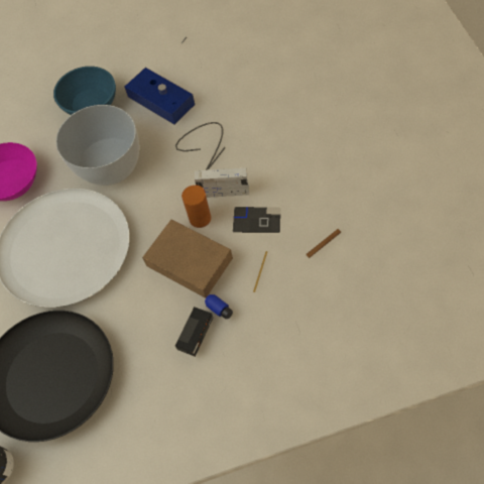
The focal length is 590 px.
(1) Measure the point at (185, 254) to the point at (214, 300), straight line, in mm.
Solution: 97 millimetres
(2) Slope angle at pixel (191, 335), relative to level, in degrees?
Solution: 0°
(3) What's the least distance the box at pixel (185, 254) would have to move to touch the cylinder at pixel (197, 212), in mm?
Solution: 20 millimetres
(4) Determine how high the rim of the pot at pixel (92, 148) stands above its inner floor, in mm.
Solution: 78 millimetres
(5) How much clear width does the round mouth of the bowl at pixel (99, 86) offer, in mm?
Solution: 116 millimetres
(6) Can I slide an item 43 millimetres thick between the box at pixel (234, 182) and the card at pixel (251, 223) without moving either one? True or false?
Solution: False
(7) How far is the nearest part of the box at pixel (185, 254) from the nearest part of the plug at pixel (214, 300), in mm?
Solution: 7 millimetres
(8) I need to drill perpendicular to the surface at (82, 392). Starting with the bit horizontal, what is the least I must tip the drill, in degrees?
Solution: 90°
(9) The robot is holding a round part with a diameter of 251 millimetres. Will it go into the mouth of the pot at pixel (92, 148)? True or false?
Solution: False
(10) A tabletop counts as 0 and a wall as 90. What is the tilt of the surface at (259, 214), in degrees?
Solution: 0°
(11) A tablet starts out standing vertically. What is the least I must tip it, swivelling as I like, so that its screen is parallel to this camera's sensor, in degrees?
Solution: 62°
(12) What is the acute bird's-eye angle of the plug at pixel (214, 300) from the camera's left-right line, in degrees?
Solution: 40°
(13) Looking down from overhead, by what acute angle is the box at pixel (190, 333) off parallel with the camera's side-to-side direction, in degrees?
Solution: 67°
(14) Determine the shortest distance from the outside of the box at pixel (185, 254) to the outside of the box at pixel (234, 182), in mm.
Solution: 76 millimetres
